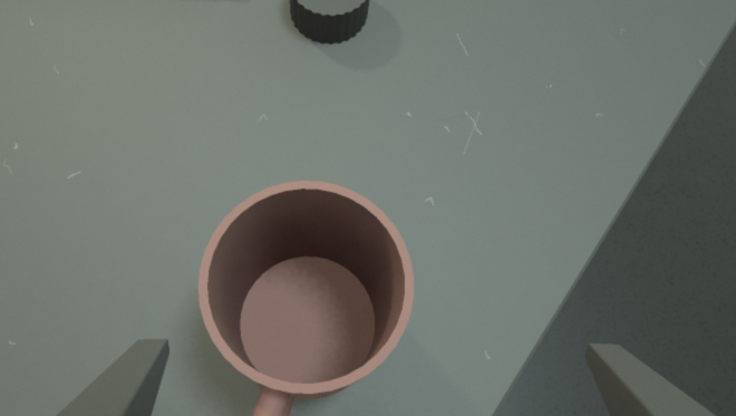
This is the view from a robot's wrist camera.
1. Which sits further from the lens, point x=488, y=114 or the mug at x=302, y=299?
point x=488, y=114
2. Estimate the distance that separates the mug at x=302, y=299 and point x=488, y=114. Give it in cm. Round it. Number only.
15
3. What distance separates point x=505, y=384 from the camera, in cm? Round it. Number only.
29
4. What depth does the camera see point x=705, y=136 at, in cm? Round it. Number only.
139
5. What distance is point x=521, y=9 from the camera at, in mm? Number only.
364
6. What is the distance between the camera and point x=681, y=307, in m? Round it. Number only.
1.25
